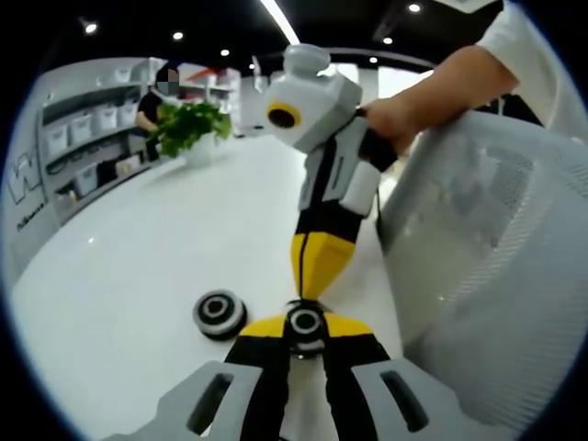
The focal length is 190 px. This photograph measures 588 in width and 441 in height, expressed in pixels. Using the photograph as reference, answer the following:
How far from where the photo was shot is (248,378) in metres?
0.05

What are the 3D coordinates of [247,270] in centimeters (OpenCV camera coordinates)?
(-5.5, 4.6, 19.3)

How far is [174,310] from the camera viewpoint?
0.14m

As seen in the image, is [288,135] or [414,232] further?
[414,232]

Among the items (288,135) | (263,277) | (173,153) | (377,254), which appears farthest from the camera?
(173,153)

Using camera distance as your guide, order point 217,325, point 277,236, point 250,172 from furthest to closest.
point 250,172, point 277,236, point 217,325

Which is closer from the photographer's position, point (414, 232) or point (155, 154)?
point (414, 232)

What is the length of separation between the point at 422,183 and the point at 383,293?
141mm

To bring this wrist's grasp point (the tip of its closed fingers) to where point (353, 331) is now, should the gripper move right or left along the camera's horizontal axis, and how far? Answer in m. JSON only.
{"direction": "right", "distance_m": 0.023}

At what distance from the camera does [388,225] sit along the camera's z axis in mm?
243

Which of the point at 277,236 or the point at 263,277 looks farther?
the point at 277,236

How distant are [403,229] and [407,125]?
12.0 centimetres

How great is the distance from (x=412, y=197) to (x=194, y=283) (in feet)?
0.89

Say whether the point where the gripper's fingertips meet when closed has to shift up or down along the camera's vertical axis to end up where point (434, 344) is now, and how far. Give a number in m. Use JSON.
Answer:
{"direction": "down", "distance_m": 0.032}

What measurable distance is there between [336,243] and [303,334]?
6.4 centimetres

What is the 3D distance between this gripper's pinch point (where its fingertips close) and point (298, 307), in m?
0.02

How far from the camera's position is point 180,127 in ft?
1.83

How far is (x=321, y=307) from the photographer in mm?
133

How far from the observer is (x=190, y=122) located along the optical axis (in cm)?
56.7

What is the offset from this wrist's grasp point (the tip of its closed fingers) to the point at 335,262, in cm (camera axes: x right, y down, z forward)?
(1.9, -3.5, 0.7)

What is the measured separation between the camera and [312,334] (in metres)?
0.11

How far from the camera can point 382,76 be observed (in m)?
3.55

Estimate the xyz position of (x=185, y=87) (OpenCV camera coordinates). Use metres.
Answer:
(-1.778, -2.135, 2.051)

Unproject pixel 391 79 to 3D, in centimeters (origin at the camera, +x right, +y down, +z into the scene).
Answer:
(232.6, -373.2, 352.4)

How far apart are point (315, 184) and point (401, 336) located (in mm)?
145

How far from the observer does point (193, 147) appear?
63.3 centimetres

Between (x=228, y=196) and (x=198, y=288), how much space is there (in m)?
0.24
